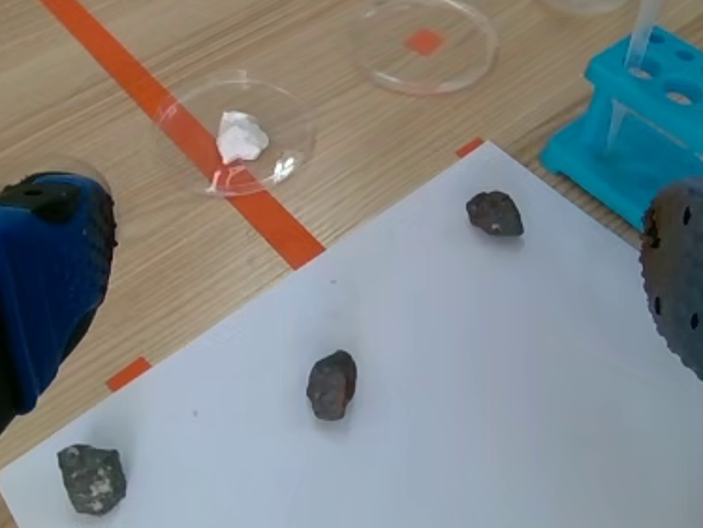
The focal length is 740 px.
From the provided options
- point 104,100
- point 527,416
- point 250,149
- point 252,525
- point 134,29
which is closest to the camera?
point 252,525

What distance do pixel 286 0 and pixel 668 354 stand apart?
320mm

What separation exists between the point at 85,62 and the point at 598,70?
303 mm

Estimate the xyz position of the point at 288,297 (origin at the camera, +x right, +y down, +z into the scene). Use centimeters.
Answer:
(-3.0, 1.6, 35.3)

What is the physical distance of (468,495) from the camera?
0.303 metres

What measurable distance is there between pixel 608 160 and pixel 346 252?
14.4 cm

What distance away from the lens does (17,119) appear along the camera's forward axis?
0.419 metres

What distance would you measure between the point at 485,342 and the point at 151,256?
0.167m

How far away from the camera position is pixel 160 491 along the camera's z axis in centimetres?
30.0

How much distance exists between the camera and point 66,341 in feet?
0.336

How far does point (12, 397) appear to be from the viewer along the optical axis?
3.71 inches

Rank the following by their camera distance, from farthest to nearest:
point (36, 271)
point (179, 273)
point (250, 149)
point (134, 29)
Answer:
point (134, 29)
point (250, 149)
point (179, 273)
point (36, 271)

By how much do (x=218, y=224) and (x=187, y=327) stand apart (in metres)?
0.061

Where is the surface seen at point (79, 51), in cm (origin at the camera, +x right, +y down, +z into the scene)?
(-17.3, -13.5, 45.4)

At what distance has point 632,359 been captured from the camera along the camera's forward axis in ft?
1.109

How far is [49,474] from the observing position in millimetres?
301

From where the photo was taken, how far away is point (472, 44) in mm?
461

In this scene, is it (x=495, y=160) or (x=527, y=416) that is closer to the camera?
(x=527, y=416)

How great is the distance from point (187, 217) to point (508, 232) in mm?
163

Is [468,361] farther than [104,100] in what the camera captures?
No

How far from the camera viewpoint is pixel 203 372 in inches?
12.96

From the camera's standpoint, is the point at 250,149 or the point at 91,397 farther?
the point at 250,149

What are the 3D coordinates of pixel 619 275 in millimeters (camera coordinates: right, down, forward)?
(129, 5, 364)
